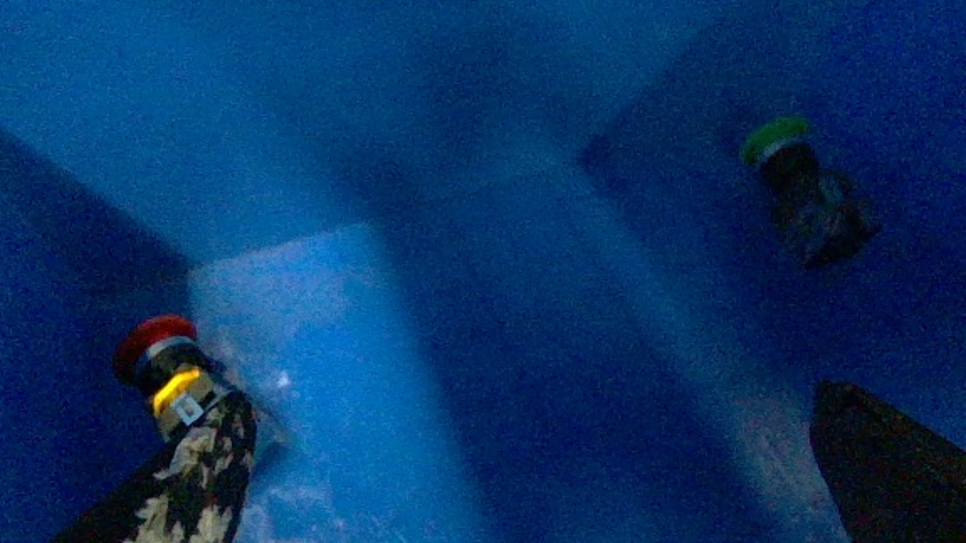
Along where the gripper points, the separation between its tips and the green button at (802, 185) is 9 inches.
Compared with the fingertips, the green button at (802, 185) sits off to the side by 6 inches to the right.
To bring the tool in line with the red button at (165, 353), nudge it left.
